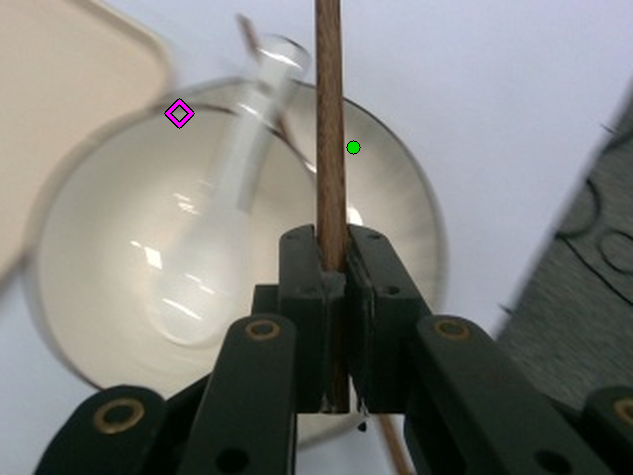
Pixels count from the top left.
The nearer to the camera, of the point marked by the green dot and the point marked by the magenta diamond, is the point marked by the magenta diamond.
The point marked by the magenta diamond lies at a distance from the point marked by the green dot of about 9.4 cm.
